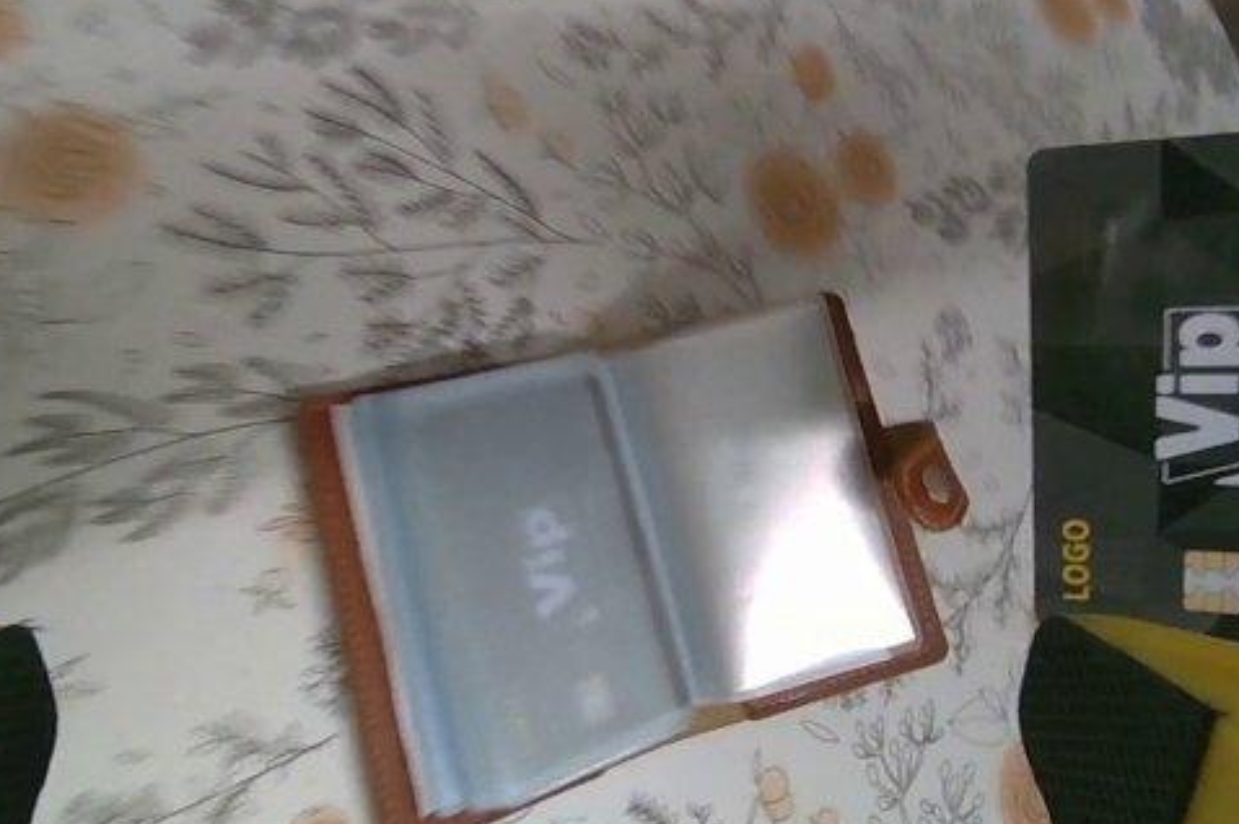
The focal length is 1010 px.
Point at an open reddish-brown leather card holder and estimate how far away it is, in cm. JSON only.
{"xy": [623, 584], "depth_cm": 24.9}
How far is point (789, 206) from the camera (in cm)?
33.3
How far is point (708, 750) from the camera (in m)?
0.26
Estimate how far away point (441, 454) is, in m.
0.24
